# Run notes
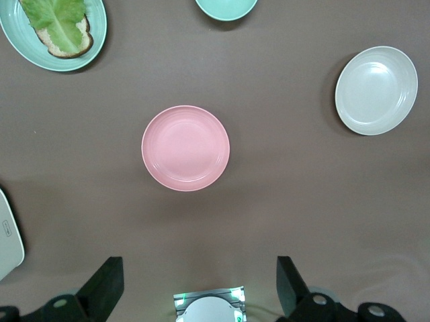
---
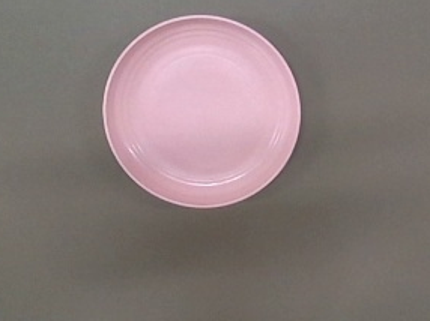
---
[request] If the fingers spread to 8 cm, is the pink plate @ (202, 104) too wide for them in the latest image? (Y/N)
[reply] Y.
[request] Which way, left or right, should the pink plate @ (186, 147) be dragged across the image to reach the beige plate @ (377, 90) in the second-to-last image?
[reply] Right.
